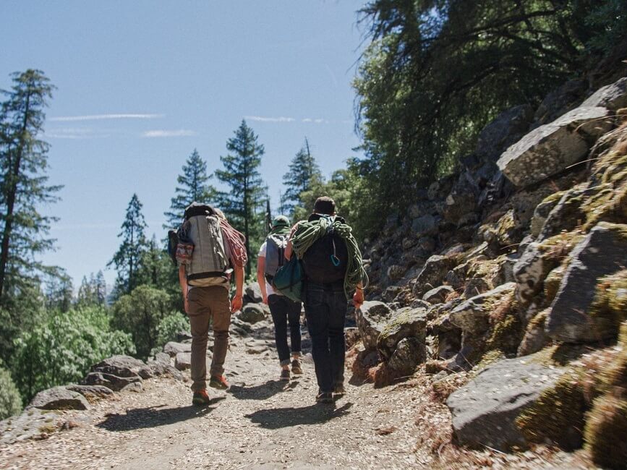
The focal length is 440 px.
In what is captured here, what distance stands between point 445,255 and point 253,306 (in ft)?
26.9

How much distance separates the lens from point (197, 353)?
4943mm

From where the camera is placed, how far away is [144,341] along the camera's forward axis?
1256 inches

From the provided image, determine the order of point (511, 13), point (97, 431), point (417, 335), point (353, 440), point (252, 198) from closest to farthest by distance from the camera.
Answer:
1. point (353, 440)
2. point (97, 431)
3. point (417, 335)
4. point (511, 13)
5. point (252, 198)

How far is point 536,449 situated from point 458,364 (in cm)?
176

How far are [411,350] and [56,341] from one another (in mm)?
18701

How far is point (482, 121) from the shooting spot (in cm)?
1321

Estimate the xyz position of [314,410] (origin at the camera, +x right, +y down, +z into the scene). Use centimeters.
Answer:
(1, 180, 451)

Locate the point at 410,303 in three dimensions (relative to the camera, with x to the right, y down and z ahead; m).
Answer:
(1.50, 1.07, 6.97)

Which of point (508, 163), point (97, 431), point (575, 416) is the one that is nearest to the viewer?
point (575, 416)

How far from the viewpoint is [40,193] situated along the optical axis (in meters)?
25.7

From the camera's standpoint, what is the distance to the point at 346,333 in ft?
25.2

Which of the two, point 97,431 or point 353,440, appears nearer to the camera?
point 353,440

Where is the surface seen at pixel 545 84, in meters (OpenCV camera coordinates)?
(5.55, -3.63, 11.01)

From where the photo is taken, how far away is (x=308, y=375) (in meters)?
6.66

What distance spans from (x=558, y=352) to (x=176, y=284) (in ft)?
115

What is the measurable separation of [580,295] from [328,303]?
2448 millimetres

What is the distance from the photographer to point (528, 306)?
3516mm

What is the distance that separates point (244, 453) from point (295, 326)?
9.45ft

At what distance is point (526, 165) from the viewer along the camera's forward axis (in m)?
5.70

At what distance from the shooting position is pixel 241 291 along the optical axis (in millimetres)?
5340

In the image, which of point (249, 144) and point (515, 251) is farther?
point (249, 144)

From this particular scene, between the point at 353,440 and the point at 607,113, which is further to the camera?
the point at 607,113
